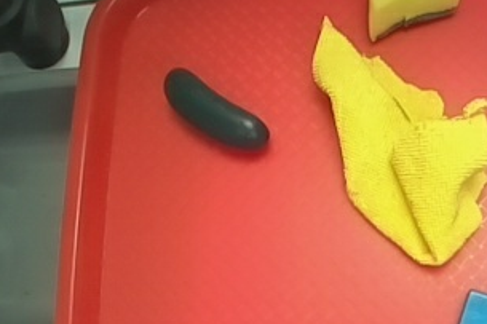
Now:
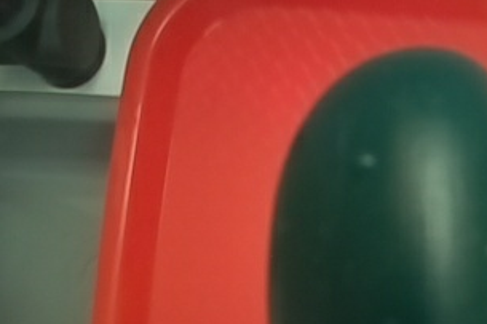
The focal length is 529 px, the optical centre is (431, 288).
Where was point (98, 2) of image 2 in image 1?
[65, 9]
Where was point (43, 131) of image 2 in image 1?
[28, 100]
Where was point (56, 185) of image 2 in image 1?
[38, 137]
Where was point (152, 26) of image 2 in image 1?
[99, 14]
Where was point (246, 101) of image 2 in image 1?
[167, 55]
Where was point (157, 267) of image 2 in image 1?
[110, 176]
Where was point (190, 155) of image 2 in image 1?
[131, 97]
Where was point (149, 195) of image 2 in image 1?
[102, 125]
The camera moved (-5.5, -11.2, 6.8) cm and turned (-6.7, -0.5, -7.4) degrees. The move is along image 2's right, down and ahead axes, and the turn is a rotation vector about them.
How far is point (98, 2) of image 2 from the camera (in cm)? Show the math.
Match in image 1: (65, 9)
Lens distortion: too large to triangulate
Depth ≈ 21.5 cm
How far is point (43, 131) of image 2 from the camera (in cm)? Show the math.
Match in image 1: (28, 100)
Lens distortion: too large to triangulate
Depth ≈ 22.2 cm
